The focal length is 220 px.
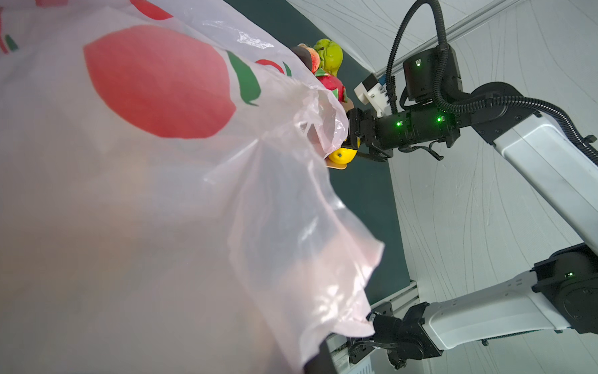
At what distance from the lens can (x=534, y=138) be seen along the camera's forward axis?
26.6cm

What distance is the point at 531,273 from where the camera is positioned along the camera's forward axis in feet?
1.104

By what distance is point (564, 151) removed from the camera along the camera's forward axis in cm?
25.6

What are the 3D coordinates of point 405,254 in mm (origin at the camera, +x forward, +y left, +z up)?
(765, -363, -216)

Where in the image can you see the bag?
[155, 199]

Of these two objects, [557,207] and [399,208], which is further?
[399,208]

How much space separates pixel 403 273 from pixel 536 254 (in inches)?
12.38

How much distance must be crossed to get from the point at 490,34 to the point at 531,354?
0.796 m

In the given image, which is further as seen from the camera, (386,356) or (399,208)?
(399,208)

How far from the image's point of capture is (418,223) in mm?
744

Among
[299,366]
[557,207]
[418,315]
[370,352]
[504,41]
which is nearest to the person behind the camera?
[299,366]

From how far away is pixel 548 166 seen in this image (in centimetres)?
26.8

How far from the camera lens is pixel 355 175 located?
1.992 feet

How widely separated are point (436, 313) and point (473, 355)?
408 millimetres

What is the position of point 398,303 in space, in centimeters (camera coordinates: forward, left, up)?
(63.9, -28.1, -31.0)

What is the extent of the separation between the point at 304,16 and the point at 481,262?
786 millimetres

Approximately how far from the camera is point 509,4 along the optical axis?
0.603 meters

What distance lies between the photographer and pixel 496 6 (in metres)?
0.610
